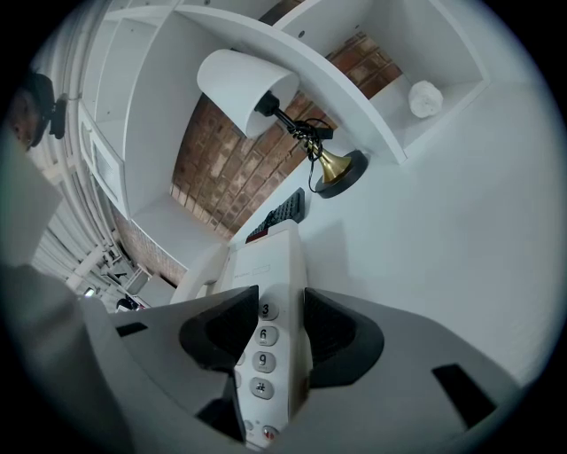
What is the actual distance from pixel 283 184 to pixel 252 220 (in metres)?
0.206

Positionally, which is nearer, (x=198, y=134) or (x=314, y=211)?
(x=314, y=211)

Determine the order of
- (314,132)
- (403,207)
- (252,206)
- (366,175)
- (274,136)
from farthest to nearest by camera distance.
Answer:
(252,206) > (274,136) > (314,132) > (366,175) > (403,207)

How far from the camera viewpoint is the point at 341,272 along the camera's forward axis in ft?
0.464

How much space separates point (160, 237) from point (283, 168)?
0.593 metres

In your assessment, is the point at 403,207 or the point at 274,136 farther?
the point at 274,136

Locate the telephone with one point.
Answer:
[265,310]

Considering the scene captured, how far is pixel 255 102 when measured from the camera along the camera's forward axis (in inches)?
6.41

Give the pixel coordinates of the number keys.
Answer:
[263, 335]

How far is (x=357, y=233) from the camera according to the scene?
0.157 metres

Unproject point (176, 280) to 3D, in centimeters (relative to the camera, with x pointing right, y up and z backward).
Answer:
(-171.8, -89.3, -175.5)

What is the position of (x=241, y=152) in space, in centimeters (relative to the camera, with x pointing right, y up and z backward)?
(-16.2, 28.6, -47.4)

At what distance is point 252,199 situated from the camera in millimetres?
595

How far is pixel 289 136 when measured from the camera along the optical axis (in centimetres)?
41.3

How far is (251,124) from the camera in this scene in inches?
9.47

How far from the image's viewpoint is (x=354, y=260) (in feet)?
0.449

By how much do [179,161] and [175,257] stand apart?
1.524 ft

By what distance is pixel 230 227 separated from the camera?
0.731m

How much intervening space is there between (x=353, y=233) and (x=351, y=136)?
9.94 inches
